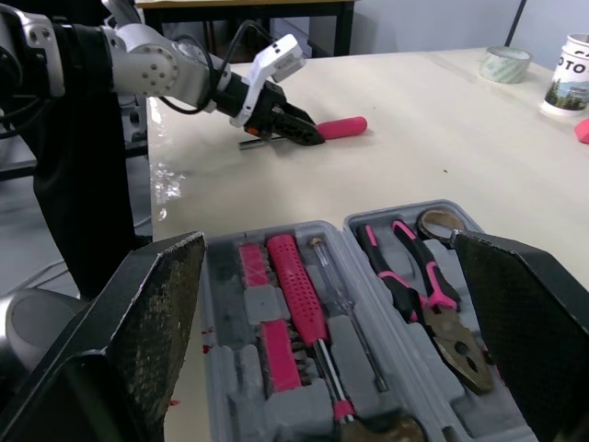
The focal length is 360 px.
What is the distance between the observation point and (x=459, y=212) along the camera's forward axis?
33.0cm

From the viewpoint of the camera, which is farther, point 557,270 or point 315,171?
point 315,171

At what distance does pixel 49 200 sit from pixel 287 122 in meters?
0.64

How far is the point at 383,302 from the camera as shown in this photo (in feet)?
0.83

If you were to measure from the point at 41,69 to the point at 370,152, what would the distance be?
0.35 metres

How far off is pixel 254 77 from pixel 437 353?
0.32m

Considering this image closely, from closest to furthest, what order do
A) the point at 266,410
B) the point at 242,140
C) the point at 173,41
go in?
the point at 266,410 → the point at 173,41 → the point at 242,140

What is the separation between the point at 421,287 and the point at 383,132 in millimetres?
285

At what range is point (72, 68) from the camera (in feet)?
1.02

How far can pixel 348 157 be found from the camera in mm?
441

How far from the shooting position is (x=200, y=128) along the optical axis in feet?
1.59

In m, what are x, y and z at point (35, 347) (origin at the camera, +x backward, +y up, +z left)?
(-0.307, -0.109, 0.225)

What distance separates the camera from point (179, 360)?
8.0 cm

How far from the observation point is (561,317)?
60 millimetres

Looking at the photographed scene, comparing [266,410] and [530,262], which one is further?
[266,410]

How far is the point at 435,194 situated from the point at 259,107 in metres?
0.22

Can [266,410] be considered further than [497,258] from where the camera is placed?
Yes

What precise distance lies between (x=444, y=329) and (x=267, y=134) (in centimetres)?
29.8

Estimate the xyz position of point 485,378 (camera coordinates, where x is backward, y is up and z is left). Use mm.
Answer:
(-218, -96, -116)

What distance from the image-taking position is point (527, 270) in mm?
69

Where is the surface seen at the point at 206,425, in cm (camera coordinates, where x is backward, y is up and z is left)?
(-20.8, -11.9, 5.2)

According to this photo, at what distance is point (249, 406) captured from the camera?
0.21m

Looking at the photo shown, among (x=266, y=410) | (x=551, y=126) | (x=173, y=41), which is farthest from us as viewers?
(x=551, y=126)
